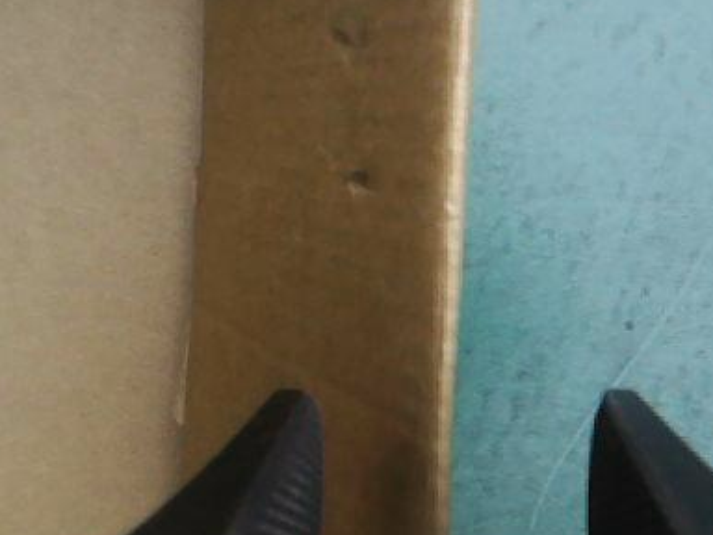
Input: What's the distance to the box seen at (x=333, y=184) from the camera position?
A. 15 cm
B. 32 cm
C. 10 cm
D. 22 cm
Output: A.
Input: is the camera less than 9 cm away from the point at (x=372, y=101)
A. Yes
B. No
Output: B.
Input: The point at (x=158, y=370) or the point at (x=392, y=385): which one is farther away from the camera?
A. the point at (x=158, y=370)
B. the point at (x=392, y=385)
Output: A.
